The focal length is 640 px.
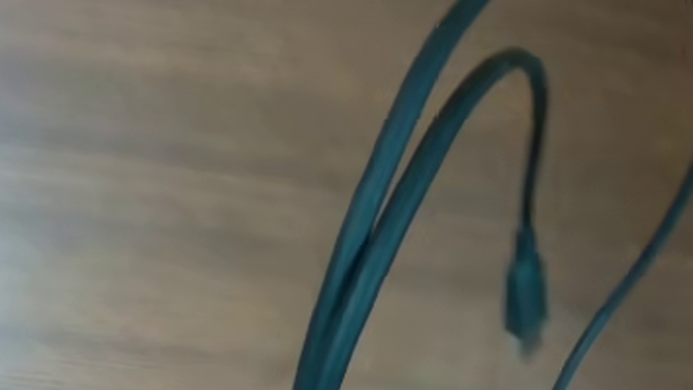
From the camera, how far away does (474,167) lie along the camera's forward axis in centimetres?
36.3

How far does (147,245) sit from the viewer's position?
0.320 m

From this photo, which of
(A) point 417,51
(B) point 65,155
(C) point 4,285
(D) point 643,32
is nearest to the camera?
(C) point 4,285

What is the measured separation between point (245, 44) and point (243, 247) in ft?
0.377

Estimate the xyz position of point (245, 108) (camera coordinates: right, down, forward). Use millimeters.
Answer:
(-56, -47, 347)

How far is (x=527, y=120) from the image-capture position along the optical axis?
37.5 centimetres

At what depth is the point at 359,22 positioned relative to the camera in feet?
1.216

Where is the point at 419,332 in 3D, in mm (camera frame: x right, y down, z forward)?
(38, 72, 335)

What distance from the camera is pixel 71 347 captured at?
30.2cm

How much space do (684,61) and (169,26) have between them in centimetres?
30.9

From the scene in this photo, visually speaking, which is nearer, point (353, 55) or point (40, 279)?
point (40, 279)

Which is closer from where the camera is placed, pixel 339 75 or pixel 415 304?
pixel 415 304

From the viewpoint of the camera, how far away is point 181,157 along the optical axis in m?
0.334

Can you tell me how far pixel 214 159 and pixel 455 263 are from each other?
0.463ft

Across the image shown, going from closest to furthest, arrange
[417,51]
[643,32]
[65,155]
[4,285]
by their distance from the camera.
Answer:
[4,285], [65,155], [417,51], [643,32]

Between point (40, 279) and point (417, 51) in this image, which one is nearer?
point (40, 279)

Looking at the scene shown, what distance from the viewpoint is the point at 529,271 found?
1.161 ft

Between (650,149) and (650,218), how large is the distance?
0.041m

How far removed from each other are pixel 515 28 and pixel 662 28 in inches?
3.76

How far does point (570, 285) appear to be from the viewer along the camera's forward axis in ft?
1.169

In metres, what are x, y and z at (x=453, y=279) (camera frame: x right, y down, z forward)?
(0.057, 0.046, 0.345)

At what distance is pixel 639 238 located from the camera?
370mm

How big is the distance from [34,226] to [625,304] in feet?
1.050
